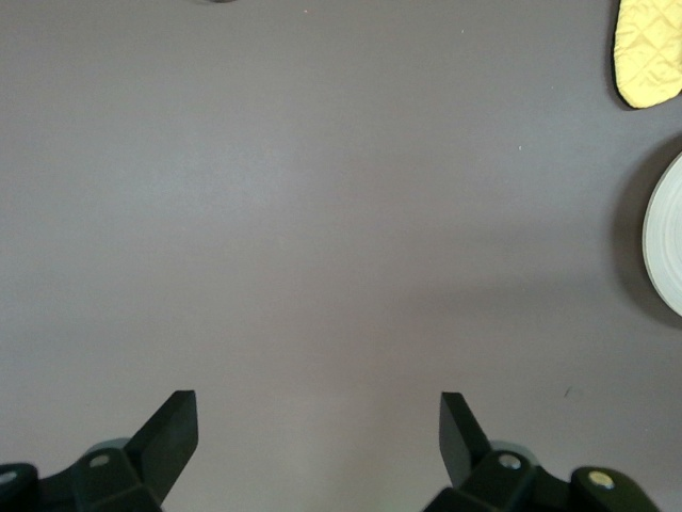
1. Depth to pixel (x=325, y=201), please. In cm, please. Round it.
about 61 centimetres
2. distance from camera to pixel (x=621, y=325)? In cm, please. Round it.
about 62 centimetres
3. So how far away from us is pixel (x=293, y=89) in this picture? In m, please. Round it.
about 0.59 metres
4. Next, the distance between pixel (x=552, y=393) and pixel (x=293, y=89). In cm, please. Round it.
about 60 centimetres
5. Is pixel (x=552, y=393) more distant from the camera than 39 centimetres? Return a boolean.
true
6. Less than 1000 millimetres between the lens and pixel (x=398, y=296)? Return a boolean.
true
